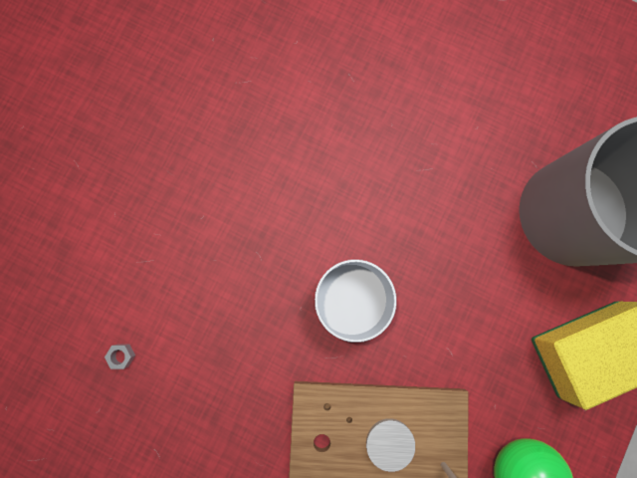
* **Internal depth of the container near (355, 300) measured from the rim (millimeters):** 41
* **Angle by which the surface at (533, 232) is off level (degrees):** 89
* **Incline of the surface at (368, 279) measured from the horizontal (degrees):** 1
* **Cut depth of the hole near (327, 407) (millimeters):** 8
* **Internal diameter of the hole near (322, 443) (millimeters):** 15
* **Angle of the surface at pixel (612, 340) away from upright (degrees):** 90
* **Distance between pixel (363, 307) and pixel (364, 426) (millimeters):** 99
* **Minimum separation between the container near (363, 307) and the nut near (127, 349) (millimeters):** 163
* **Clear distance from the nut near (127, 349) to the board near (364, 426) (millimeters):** 140
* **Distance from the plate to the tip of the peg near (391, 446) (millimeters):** 6
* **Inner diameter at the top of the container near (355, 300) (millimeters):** 61
